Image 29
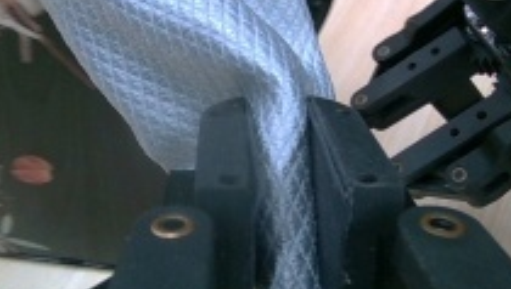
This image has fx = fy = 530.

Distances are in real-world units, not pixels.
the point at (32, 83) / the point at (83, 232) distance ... 98 millimeters
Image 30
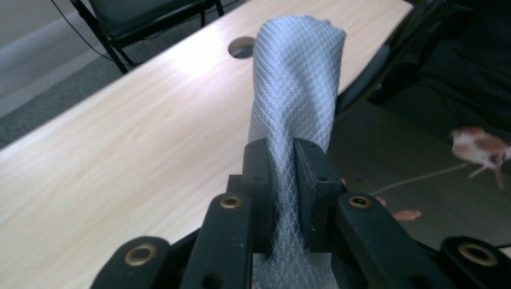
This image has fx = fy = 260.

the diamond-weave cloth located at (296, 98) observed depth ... 111 millimeters
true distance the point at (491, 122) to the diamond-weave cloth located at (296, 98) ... 323 millimeters
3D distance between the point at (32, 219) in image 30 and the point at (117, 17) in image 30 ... 747 millimeters
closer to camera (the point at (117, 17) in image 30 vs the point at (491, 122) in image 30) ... The point at (491, 122) in image 30
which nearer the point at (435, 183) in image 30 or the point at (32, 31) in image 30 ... The point at (435, 183) in image 30
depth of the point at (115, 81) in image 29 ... 100 millimeters
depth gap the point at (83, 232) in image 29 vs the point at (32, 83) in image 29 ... 77 millimeters
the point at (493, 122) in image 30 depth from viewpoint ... 304 millimeters
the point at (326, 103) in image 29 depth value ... 99 millimeters
